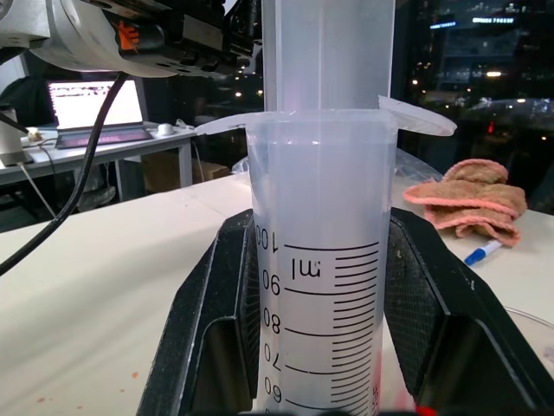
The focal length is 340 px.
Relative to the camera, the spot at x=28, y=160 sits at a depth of 40.7 in.
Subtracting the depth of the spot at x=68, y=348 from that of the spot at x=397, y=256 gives -8.8 in.
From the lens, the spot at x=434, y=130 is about 3.2 in away.
